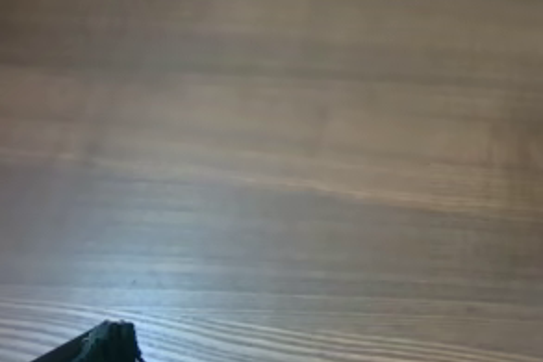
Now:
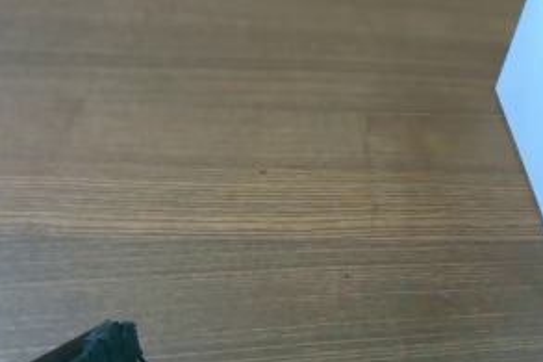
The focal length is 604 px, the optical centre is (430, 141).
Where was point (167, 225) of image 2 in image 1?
[375, 195]
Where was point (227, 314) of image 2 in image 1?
[403, 250]
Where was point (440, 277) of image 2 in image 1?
[518, 243]
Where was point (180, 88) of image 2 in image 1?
[381, 98]
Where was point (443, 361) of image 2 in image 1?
[511, 292]
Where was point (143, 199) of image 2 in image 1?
[363, 177]
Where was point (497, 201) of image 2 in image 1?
out of view
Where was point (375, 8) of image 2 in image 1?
[512, 25]
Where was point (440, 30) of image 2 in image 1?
out of view
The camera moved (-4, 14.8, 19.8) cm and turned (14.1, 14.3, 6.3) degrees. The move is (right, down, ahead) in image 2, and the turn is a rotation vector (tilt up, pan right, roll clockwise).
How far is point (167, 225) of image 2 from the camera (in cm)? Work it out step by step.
In image 1: (375, 195)
Lens distortion: small
With the camera's turn undone = (375, 195) rotated by (-14.1, -14.3, -6.3) degrees = (224, 375)
Parallax in y = 375 - 225 = 150 px
Pixels from centre = 375 - 141 = 234 px
Depth = (focal length * move down - pixels from centre * move ahead) / parallax = (604 * 14.8 - 234 * 19.8) / 150 = (8939.2 - 4633.2) / 150 = 4306 / 150 = 28.7 cm
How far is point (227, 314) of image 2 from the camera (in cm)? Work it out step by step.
In image 1: (403, 250)
Lens distortion: small
With the camera's turn undone = (403, 250) rotated by (-14.1, -14.3, -6.3) degrees = (261, 435)
Parallax in y = 435 - 314 = 121 px
Pixels from centre = 435 - 141 = 294 px
Depth = (focal length * move down - pixels from centre * move ahead) / parallax = (604 * 14.8 - 294 * 19.8) / 121 = (8939.2 - 5821.2) / 121 = 3118 / 121 = 25.8 cm
